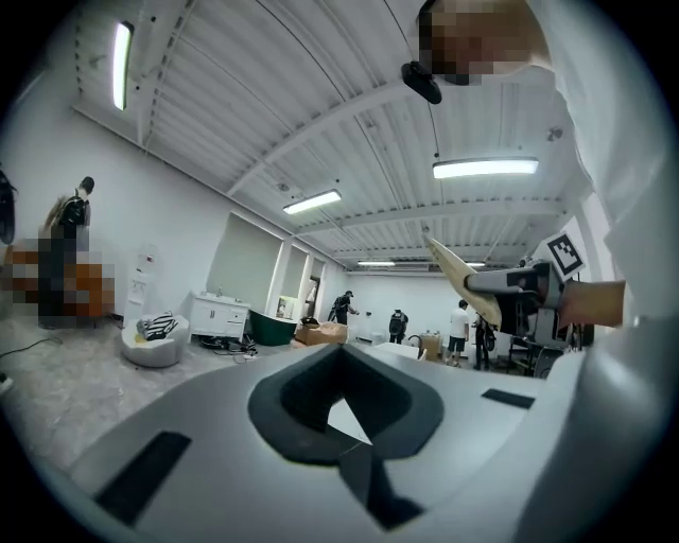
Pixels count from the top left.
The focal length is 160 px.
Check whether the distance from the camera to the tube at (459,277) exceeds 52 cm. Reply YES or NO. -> NO
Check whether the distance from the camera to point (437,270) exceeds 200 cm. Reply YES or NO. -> YES
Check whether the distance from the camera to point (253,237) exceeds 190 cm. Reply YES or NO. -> YES
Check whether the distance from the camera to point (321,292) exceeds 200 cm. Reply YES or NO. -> YES
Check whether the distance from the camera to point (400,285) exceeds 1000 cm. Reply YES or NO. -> NO
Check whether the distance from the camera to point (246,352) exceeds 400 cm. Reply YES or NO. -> NO
